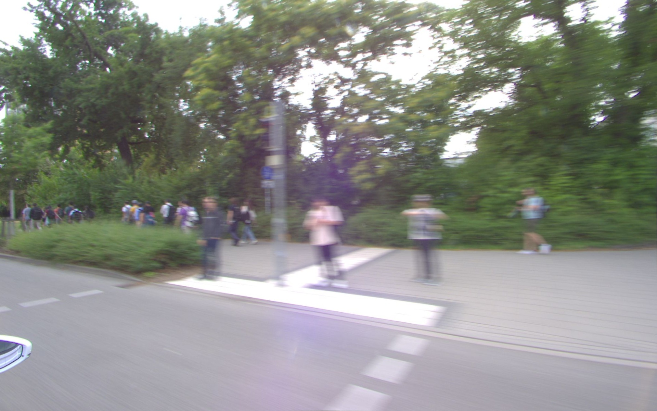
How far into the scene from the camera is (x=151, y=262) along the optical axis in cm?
774

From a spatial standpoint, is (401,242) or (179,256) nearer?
(179,256)

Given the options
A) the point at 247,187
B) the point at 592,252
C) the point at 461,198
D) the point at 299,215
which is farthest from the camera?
the point at 247,187

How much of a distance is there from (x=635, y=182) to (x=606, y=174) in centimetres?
239

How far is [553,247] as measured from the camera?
10.4 metres

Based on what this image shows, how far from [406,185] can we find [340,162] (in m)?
2.62

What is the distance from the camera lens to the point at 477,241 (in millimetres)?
10489

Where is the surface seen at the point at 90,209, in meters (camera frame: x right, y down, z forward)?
(-13.88, -0.14, 19.60)

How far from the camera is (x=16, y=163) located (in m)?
12.8

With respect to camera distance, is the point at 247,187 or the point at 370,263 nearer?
the point at 370,263

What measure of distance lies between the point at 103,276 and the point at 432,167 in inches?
427

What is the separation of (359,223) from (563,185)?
707 cm

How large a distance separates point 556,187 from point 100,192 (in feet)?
78.7

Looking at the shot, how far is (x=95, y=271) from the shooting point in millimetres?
8314

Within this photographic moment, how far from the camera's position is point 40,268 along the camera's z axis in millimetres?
8986

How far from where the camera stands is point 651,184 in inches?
505

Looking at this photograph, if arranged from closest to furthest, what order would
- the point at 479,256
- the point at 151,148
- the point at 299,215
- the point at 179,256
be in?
the point at 179,256 < the point at 479,256 < the point at 299,215 < the point at 151,148

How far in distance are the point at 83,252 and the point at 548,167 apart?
55.1 feet

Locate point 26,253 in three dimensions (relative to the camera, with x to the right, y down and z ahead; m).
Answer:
(-9.23, 1.22, 10.26)

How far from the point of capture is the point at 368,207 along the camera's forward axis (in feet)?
45.0

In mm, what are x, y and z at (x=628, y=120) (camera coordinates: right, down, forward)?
(13479, -3963, 15100)

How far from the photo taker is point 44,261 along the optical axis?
9.72 metres

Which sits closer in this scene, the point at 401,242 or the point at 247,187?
the point at 401,242
